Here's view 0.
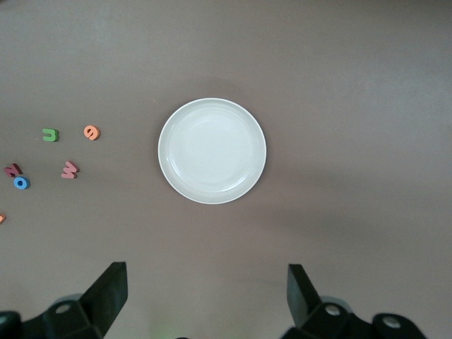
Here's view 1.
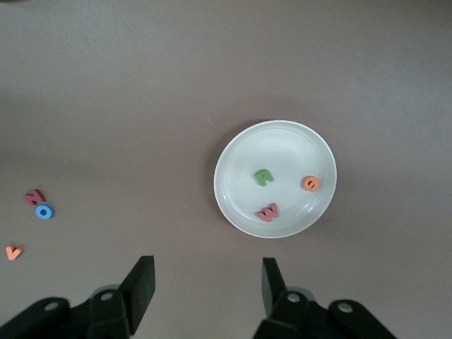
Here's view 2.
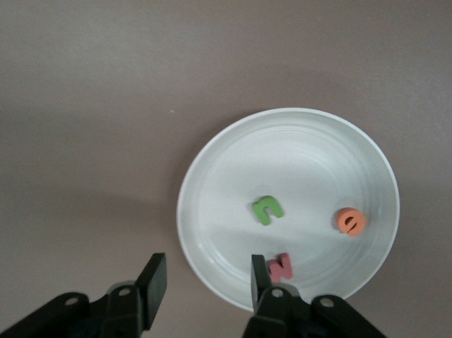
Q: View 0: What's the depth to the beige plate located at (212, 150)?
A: The depth is 0.519 m.
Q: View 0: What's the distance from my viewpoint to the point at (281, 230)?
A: 0.566 m from the camera.
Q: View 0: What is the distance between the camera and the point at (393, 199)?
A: The camera is 0.546 m from the point at (393, 199).
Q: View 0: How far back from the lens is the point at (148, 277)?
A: 0.598 m.
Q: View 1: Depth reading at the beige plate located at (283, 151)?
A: It's about 0.442 m away.
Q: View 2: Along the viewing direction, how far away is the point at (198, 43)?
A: About 0.240 m.
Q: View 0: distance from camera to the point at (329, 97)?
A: Roughly 0.498 m.
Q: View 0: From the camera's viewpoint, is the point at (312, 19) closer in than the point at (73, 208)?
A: yes
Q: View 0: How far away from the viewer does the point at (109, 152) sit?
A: Close to 0.527 m.
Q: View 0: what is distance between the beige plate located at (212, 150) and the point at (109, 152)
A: Just about 0.200 m.
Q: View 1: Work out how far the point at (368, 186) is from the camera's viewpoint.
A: Somewhere near 0.471 m.
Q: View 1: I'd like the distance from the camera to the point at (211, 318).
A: 0.533 m or so.
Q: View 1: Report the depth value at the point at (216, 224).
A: Estimated at 0.479 m.
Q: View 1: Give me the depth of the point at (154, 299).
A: About 0.517 m from the camera.
